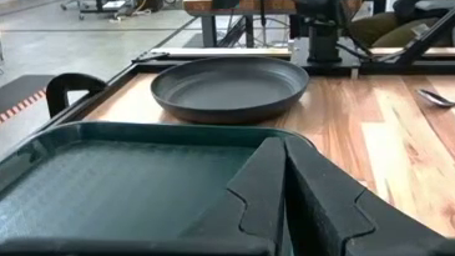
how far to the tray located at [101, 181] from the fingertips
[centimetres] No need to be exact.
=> Roughly 37 cm.
